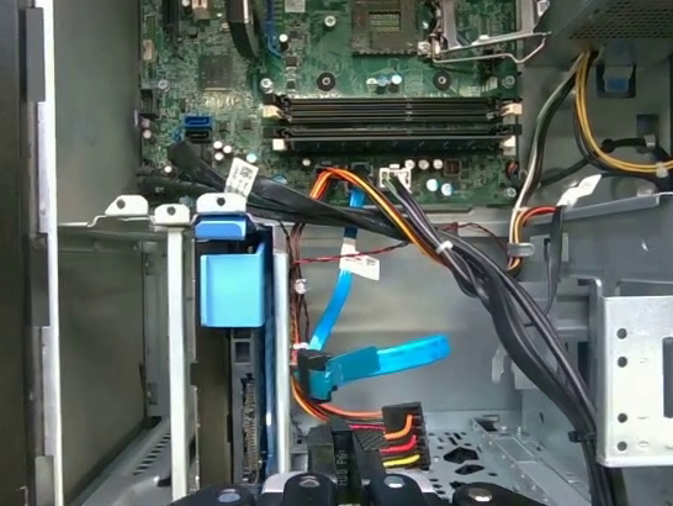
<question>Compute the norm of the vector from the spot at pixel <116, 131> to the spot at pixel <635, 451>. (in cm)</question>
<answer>28.0 cm.</answer>
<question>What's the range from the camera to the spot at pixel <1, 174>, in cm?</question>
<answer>15.4 cm.</answer>
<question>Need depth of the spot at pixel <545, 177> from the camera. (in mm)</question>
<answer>333 mm.</answer>
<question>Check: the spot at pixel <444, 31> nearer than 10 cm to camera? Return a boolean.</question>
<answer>False</answer>
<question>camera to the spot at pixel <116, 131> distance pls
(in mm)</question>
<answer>264 mm.</answer>
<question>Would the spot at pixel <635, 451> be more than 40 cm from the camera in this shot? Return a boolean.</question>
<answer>False</answer>
